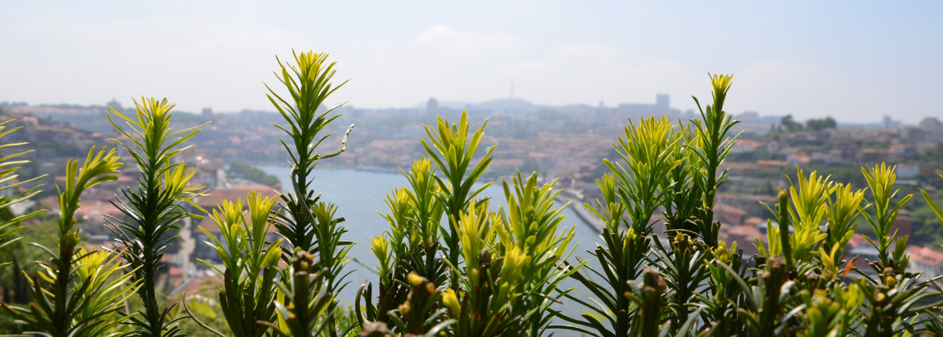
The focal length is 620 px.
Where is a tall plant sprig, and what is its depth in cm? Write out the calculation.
Location: (304, 139)
Edge pixels: (289, 263), (310, 51)
Apparent span = sqrt((310 - 289)^2 + (263 - 51)^2) = 213 px
True span ≈ 20.8 cm
Distance from the camera = focal length * true span / apparent span = 620 * 20.8 / 213 = 60.5 cm
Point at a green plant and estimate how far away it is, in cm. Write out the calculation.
Location: (455, 176)
Edge pixels: (454, 287), (463, 111)
Apparent span = sqrt((463 - 454)^2 + (287 - 111)^2) = 176 px
True span ≈ 16.3 cm
Distance from the camera = focal length * true span / apparent span = 620 * 16.3 / 176 = 57.4 cm
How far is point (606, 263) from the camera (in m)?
0.599
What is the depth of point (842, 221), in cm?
59.0
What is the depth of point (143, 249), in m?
0.597
